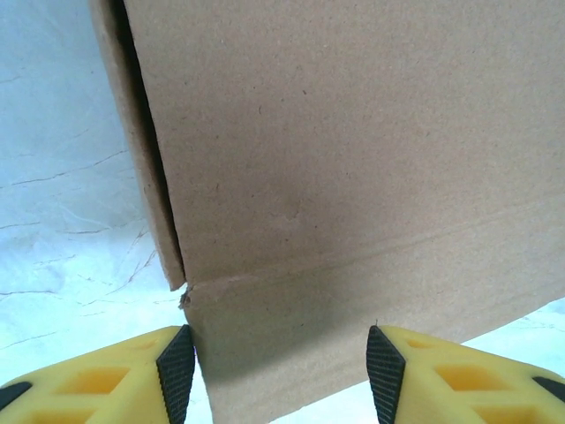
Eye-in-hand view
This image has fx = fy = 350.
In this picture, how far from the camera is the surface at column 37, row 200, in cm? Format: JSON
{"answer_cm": 13}

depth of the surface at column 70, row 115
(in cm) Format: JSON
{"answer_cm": 12}

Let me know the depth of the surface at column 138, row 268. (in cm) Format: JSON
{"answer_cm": 14}

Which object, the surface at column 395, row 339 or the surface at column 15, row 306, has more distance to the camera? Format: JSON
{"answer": "surface at column 15, row 306"}

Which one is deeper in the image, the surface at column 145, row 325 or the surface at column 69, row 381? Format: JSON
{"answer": "surface at column 145, row 325"}

